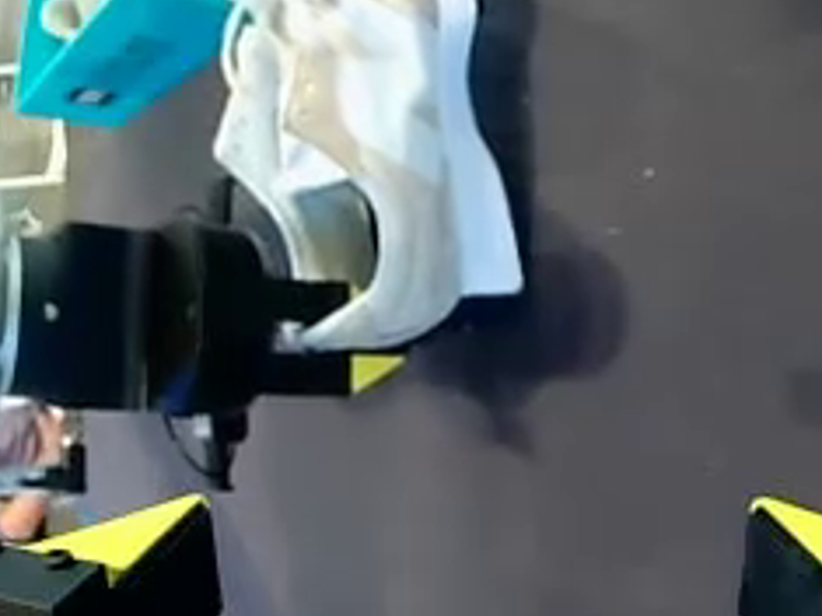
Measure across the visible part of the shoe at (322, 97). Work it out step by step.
Actual size ≈ 12.4 cm
Opposite edges: (228, 113), (466, 75)
Size in the image = √((466 - 228)² + (113 - 75)²) = 241 px
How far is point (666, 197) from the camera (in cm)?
34.8
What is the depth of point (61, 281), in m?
0.228
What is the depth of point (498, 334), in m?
0.413
